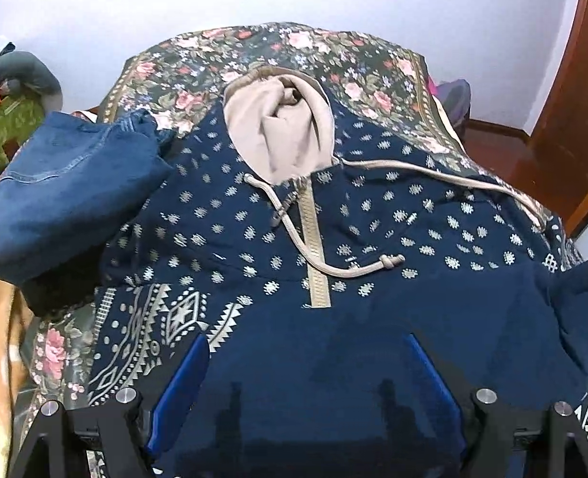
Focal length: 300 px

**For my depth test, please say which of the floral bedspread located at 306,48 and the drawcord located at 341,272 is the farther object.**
The floral bedspread.

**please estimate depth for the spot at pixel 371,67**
Around 0.577 m.

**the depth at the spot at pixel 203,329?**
The spot at pixel 203,329 sits about 0.196 m away.

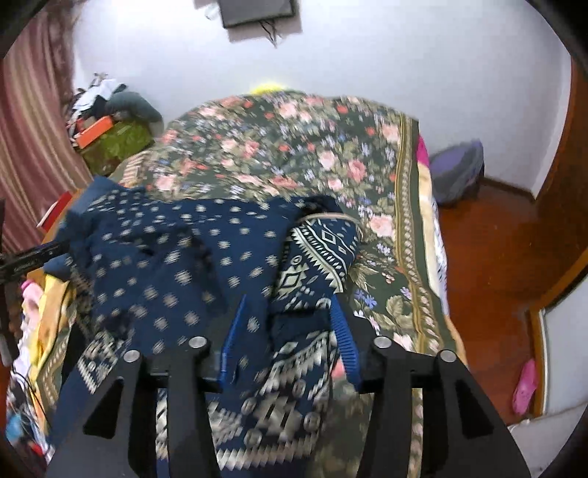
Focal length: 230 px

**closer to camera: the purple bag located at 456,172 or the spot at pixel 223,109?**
That's the spot at pixel 223,109.

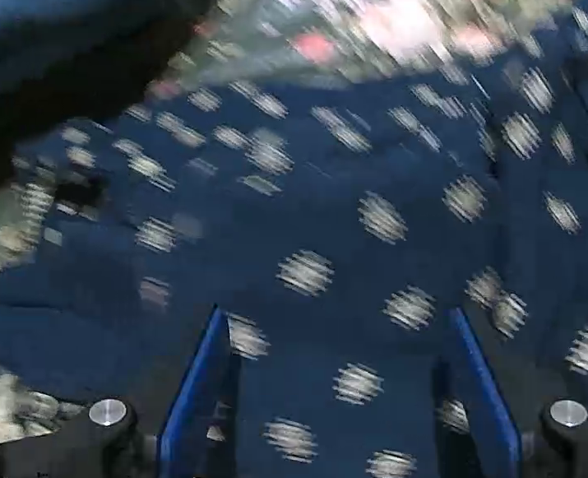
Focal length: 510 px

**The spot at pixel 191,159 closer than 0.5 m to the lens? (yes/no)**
yes

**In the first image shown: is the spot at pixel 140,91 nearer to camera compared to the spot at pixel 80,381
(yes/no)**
no

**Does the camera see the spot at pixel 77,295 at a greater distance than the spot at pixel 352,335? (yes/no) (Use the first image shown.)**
yes

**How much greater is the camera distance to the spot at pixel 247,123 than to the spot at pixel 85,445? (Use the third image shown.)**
Approximately 0.155 m.

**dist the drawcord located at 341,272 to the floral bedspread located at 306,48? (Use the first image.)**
I'd say 0.549 m.

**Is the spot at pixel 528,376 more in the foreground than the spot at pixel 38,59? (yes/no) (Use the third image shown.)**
yes

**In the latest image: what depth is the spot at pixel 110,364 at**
0.195 m or so.

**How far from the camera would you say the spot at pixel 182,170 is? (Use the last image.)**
Around 0.214 m.

